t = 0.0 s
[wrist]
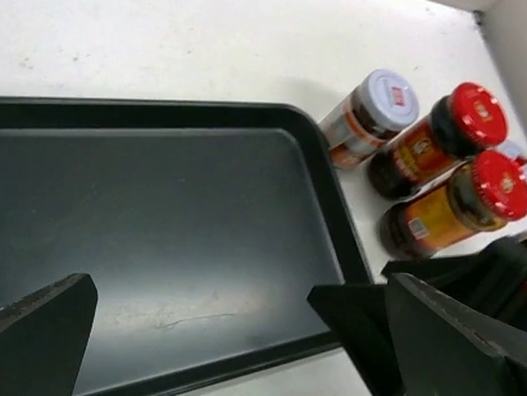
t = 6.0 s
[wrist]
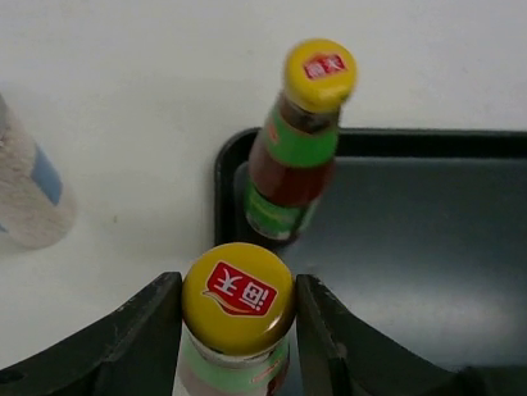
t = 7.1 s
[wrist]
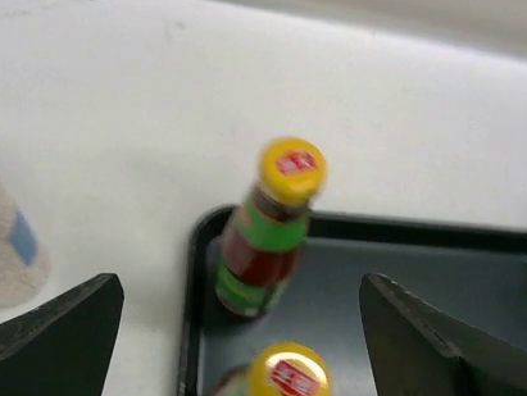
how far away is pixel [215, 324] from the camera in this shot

approx. 0.388 m

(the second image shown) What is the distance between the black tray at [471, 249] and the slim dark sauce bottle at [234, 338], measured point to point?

approx. 0.325 m

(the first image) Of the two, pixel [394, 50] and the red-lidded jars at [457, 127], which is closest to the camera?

the red-lidded jars at [457, 127]

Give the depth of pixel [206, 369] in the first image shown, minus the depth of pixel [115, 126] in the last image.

-0.088 m

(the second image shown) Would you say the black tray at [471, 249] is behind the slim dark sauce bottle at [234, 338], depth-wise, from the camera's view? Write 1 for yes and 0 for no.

1

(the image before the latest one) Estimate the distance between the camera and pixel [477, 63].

approx. 0.478 m

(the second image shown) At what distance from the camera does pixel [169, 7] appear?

approx. 0.471 m

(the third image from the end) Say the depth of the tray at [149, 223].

approx. 0.410 m

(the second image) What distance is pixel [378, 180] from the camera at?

approx. 0.422 m

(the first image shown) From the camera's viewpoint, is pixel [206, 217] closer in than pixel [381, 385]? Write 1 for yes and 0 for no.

0

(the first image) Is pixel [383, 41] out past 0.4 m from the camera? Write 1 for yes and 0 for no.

1

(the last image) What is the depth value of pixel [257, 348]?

approx. 0.385 m

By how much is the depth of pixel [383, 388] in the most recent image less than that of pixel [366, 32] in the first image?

0.546 m

